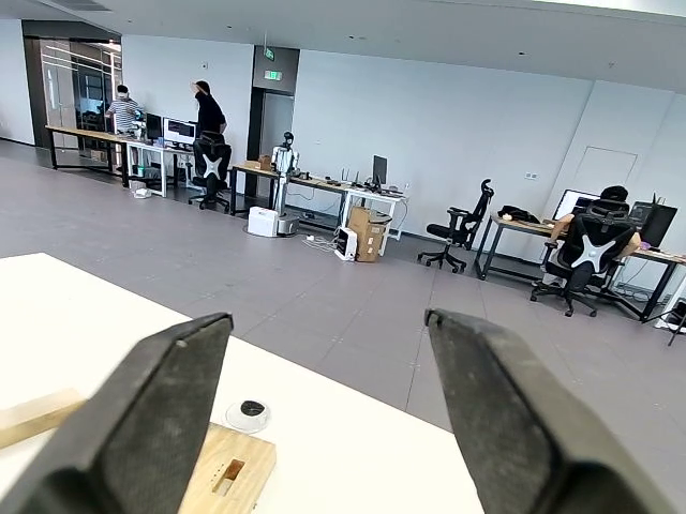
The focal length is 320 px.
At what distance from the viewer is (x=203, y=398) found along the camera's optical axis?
0.080m

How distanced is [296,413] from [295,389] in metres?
0.041

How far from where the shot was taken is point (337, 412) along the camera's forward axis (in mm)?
399

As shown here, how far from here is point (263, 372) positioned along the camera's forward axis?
1.458ft

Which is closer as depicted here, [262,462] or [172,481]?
[172,481]

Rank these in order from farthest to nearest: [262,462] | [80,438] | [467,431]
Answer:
[262,462] > [467,431] > [80,438]

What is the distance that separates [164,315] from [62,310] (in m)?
0.145

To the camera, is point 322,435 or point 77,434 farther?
point 322,435

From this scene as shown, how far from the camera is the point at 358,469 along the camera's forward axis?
335 mm

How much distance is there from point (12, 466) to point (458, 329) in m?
0.395

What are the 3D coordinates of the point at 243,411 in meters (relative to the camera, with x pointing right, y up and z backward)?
(-0.108, -0.146, -0.377)

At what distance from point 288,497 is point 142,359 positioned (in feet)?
0.943

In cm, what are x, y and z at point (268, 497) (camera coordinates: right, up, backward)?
(-6.1, -18.8, -28.8)

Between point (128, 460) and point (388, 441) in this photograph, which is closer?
point (128, 460)

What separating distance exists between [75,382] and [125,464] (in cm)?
42.7

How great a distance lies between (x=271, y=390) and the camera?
0.416 metres

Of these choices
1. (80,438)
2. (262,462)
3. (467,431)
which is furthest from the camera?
(262,462)

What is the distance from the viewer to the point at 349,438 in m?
0.367

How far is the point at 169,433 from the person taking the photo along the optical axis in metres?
0.065

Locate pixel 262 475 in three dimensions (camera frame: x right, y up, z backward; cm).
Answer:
(-6.5, -16.5, -28.2)

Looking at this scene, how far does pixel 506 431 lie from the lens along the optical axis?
0.061m

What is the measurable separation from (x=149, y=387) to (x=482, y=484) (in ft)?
0.230

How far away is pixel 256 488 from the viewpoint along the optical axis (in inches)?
10.57
